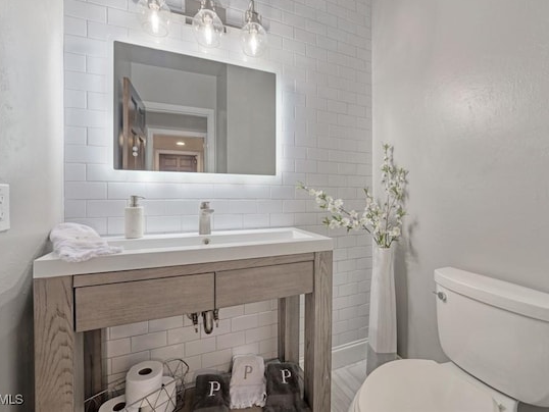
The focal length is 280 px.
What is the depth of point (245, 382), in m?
1.404
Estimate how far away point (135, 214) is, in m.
1.232
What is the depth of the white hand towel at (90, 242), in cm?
94.1
